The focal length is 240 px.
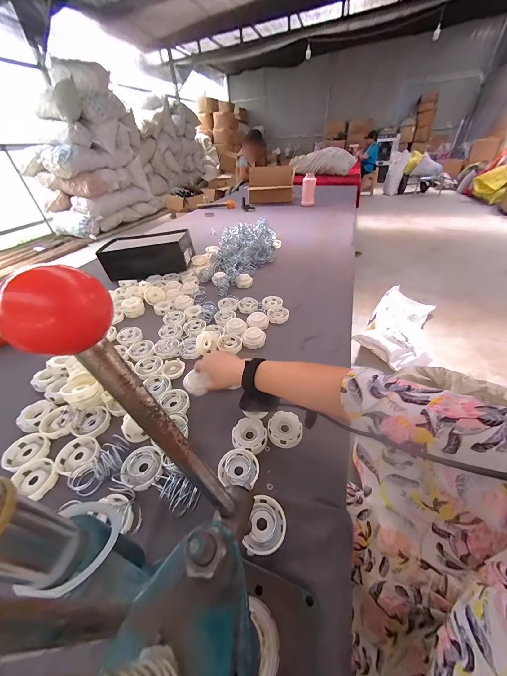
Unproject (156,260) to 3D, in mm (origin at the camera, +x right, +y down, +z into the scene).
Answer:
(-487, -390, 1204)

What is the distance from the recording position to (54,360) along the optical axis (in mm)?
620

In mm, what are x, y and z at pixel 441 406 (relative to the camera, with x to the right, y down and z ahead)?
(176, 64, 223)

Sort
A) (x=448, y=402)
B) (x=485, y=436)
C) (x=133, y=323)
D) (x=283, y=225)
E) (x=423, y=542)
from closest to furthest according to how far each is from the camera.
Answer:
(x=485, y=436)
(x=448, y=402)
(x=423, y=542)
(x=133, y=323)
(x=283, y=225)

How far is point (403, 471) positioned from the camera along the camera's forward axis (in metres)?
0.244

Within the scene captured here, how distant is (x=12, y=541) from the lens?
114 millimetres

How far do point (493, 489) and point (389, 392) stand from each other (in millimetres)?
109

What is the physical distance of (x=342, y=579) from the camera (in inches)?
11.71

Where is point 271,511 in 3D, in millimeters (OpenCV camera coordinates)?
(27, 256, 353)

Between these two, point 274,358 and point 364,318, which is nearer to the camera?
point 274,358

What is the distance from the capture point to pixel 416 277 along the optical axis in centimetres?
238.1

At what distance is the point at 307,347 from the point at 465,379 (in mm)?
517

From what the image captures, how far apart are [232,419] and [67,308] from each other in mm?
428

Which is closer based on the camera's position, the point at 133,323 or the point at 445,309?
the point at 133,323

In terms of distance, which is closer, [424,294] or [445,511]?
[445,511]

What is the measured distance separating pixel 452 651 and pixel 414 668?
0.671 ft

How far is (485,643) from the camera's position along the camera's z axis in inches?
6.80

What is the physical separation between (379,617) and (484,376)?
1.632 m

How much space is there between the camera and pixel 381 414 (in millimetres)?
262

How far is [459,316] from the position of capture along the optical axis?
1891mm

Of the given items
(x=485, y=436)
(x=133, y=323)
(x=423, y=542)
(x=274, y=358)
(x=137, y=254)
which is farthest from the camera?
(x=137, y=254)

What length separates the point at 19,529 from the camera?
117 mm
